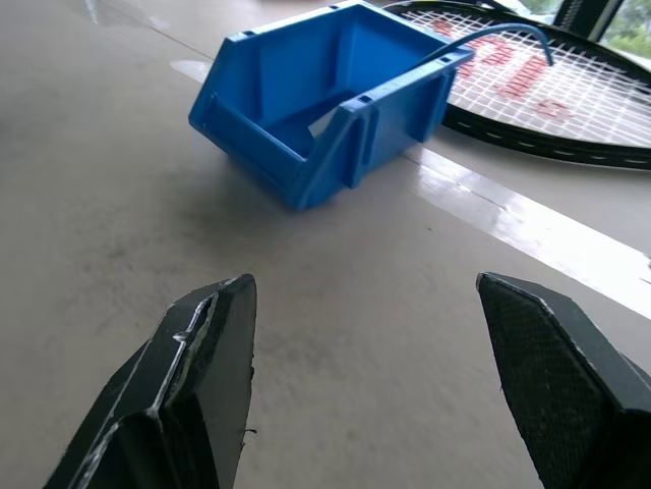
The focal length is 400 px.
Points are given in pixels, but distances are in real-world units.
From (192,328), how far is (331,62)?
1.031ft

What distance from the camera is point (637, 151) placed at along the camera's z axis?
0.314m

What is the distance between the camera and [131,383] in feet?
0.198

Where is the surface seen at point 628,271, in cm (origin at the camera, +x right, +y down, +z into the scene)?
(19.0, 1.7, 24.5)

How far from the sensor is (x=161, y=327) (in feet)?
0.232

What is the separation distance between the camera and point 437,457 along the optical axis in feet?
0.550

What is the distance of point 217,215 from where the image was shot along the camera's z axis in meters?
0.266

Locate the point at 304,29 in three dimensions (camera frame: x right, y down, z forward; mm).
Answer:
(-12, -162, 300)

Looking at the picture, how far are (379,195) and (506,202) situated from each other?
89 millimetres

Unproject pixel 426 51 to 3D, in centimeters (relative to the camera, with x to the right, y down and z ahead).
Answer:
(7.7, -14.0, 29.0)

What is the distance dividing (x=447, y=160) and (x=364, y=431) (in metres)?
0.213

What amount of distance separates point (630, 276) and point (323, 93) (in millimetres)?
261

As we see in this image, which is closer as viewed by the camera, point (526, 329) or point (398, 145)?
point (526, 329)

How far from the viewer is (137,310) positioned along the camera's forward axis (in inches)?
8.58

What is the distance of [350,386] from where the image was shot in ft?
0.626

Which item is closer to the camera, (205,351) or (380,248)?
(205,351)

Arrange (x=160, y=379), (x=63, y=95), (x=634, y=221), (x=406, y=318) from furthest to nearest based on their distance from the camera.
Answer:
(x=63, y=95) > (x=634, y=221) > (x=406, y=318) > (x=160, y=379)

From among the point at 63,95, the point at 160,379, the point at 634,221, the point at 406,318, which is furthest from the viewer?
the point at 63,95

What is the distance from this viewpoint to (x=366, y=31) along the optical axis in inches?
12.60

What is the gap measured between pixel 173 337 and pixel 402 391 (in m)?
0.146

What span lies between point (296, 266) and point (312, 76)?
0.177m

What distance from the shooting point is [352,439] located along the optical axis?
17.4 cm

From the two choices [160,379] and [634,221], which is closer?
[160,379]
